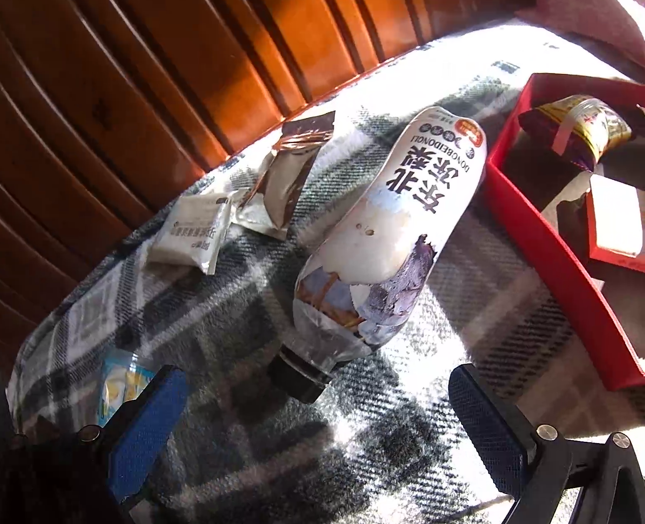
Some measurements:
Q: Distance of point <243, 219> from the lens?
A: 267 millimeters
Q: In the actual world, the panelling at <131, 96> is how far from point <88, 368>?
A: 312 millimeters
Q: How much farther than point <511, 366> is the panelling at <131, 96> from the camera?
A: 52 millimeters
